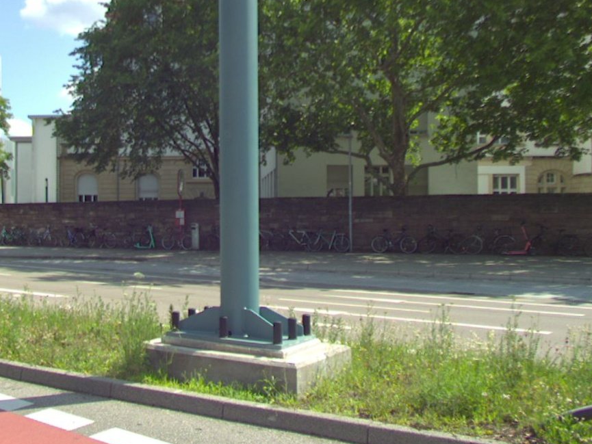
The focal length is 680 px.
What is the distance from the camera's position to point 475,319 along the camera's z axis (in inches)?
459

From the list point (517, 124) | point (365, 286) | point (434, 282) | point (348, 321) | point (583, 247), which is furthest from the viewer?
point (517, 124)

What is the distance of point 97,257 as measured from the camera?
28.1m

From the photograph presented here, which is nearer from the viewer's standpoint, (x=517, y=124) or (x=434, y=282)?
(x=434, y=282)

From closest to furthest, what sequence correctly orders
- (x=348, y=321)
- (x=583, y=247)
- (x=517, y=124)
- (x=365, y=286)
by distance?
1. (x=348, y=321)
2. (x=365, y=286)
3. (x=583, y=247)
4. (x=517, y=124)

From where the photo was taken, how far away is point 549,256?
26.8 meters

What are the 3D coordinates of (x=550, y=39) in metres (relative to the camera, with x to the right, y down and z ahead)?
(6.82, -4.92, 20.51)

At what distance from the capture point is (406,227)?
27.9 metres

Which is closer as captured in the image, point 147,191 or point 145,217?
point 145,217

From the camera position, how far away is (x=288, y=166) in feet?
110

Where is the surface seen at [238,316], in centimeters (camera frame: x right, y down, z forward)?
(-92, 144, 1083)

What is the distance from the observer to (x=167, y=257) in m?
27.8

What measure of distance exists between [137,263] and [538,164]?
38.3 m

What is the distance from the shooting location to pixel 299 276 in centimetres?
2160

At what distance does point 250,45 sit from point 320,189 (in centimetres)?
3240

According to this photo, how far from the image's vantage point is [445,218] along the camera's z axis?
27.6 metres

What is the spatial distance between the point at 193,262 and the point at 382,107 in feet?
48.7

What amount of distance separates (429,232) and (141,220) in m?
12.8

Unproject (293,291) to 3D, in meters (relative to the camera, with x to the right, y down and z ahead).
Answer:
(-0.11, 1.58, 16.38)

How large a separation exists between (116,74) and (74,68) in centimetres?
472

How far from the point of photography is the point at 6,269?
22.3m

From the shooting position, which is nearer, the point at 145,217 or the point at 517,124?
the point at 517,124

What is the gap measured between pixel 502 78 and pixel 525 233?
6485 millimetres
